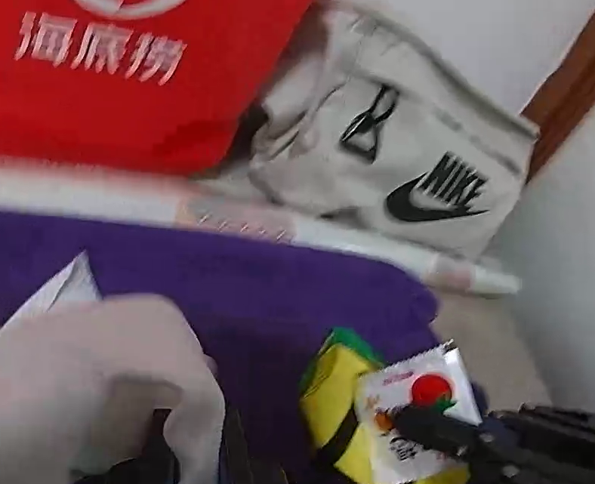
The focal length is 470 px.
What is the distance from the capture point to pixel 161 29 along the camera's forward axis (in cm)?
24.0

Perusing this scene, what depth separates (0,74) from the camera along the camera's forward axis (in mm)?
214

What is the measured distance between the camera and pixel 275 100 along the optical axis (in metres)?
0.340

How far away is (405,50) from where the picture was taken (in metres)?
0.343

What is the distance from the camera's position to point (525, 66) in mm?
571

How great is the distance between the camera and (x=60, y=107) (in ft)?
0.808

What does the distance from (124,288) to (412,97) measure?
26.7 centimetres

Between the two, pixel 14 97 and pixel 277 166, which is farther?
pixel 277 166

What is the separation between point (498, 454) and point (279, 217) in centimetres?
19.9

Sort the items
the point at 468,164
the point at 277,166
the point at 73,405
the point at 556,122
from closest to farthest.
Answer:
the point at 73,405, the point at 277,166, the point at 468,164, the point at 556,122

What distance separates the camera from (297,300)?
0.295 metres

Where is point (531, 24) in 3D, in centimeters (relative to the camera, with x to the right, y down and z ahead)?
(32.6, -29.3, 51.5)

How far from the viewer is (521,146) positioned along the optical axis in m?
0.479

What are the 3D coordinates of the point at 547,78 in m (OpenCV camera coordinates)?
(0.392, -0.255, 0.603)

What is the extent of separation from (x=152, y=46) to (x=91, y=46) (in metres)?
0.036

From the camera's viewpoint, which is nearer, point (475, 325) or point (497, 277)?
point (475, 325)

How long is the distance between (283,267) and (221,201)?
0.183 ft

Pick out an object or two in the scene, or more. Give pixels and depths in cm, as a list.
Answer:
- small packet (393, 393): 22.2 cm
- white glove (80, 386): 9.1 cm
- purple towel (276, 295): 28.6 cm
